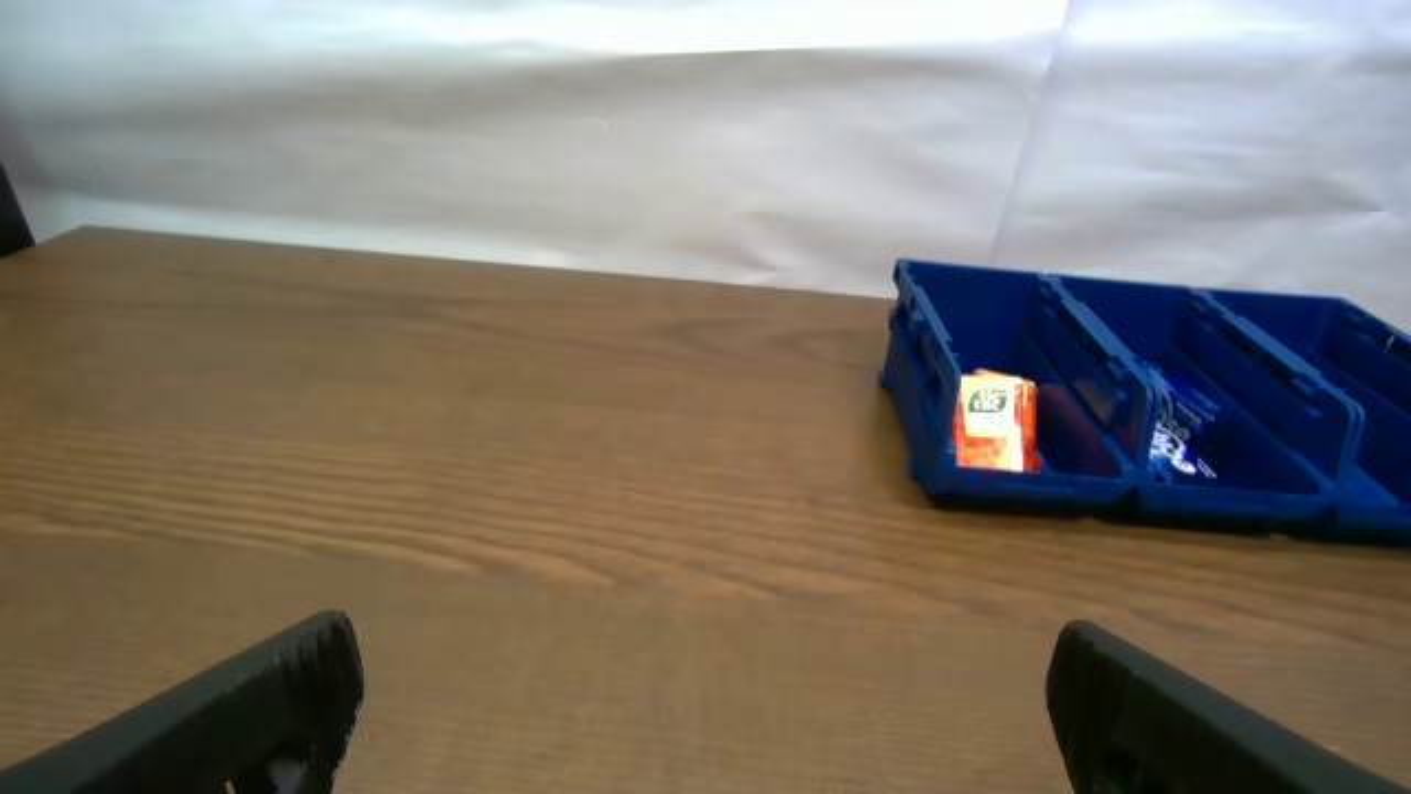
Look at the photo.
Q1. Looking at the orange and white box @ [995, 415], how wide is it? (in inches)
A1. 1.7

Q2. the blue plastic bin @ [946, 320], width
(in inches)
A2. 6.0

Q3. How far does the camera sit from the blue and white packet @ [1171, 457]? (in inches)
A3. 15.3

